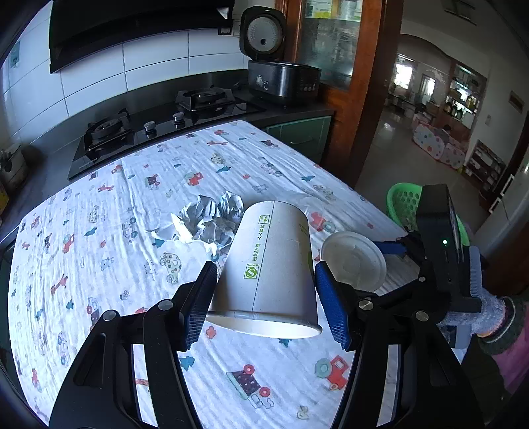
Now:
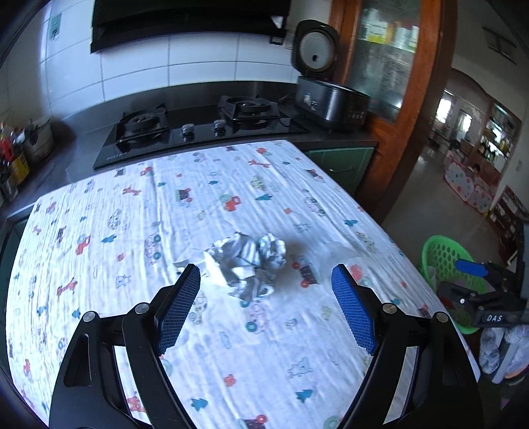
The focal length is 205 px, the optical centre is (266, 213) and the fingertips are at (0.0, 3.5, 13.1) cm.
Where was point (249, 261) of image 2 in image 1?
[211, 218]
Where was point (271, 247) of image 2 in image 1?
[230, 204]
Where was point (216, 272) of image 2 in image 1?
[183, 231]
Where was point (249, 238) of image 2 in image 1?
[210, 199]
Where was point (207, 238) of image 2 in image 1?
[176, 210]
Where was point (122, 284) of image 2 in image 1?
[107, 265]
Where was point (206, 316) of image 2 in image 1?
[182, 275]
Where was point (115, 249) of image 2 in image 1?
[97, 239]
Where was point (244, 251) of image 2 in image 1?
[206, 211]
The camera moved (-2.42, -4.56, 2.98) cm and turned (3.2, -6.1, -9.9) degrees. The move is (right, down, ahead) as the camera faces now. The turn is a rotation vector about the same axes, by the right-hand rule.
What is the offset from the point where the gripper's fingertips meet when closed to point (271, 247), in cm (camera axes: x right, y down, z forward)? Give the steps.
Same point in image 1: (230, 204)
Lens distortion: small
Without the rotation = (230, 204) rotated by (-3.2, 6.1, 9.9) degrees = (253, 211)
Disparity in y = 211 − 247 = -36 px
Pixels from centre = 211 − 213 = -2 px
Depth = (focal length × move down − pixels from centre × move ahead) / disparity = (205 × (-4.56) − (-2) × 2.98) / (-36) = (-934.8 − (-5.96)) / (-36) = -928.84 / (-36) = 25.8 cm
Right of the camera ≈ 0.7 cm
Down from the camera ≈ 4.5 cm
From the fingertips = (right, down, depth) − fingertips = (0.7, 4.5, 25.8) − (0.0, 3.5, 13.1) = (0.7, 1.0, 12.7) cm
If I closed now, would that point be between the fingertips? no
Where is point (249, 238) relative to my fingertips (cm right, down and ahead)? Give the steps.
Same point in image 1: (210, 199)
Lens distortion: small
Without the rotation = (210, 199) rotated by (-3.2, 6.1, 9.9) degrees = (235, 203)
Disparity in y = 203 − 238 = -35 px
Pixels from centre = 203 − 213 = -10 px
Depth = (focal length × move down − pixels from centre × move ahead) / disparity = (205 × (-4.56) − (-10) × 2.98) / (-35) = (-934.8 − (-29.8)) / (-35) = -905 / (-35) = 25.9 cm
Right of the camera = (x − centre x) × depth / focal length = (249 − 266) × 25.9 / 205 = -2.1 cm
Down from the camera = (y − centre y) × depth / focal length = (238 − 213) × 25.9 / 205 = 3.2 cm
From the fingertips = (right, down, depth) − fingertips = (-2.1, 3.2, 25.9) − (0.0, 3.5, 13.1) = (-2.1, -0.3, 12.8) cm
If I closed now, would that point be between the fingertips? no
